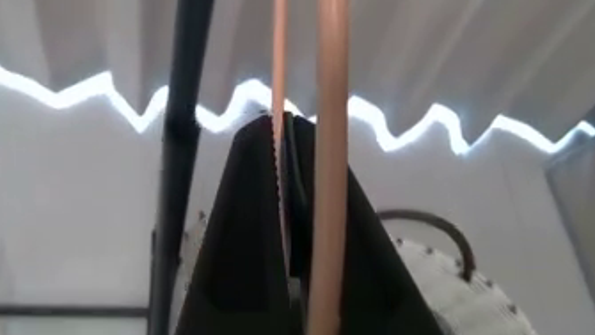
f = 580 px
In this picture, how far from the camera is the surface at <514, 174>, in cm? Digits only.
144.1
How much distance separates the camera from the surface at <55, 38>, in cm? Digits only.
108.0
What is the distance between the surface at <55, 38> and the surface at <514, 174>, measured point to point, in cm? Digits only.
108.7
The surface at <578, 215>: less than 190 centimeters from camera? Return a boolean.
True
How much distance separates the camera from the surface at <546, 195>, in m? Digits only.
1.432
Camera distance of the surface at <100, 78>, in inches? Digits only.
48.2
